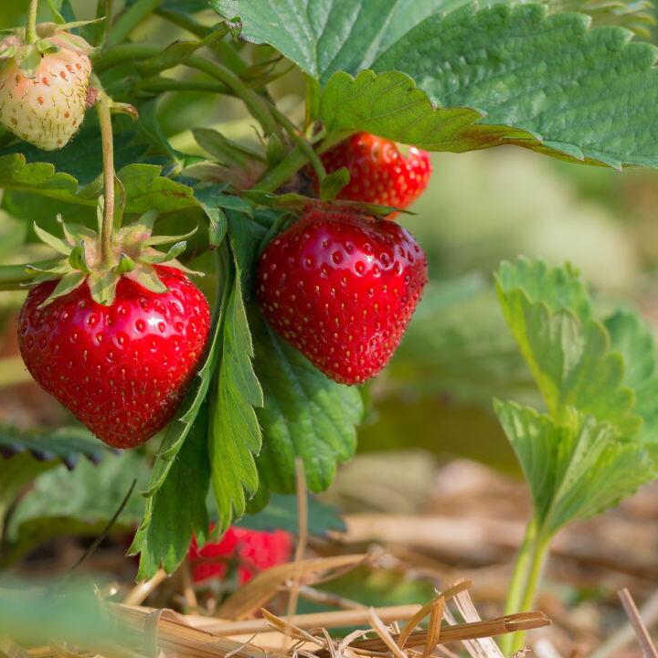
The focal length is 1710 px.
**Let's figure out how wide the ripe red strawberry at <116, 353> is. Use a full sentence.**
Edge to edge, the ripe red strawberry at <116, 353> spans 0.034 m.

**Tell me the distance from the viewpoint to the unripe white strawberry at <40, 88>. Use a full sentence.**
The z-distance from the camera to the unripe white strawberry at <40, 88> is 0.303 m.

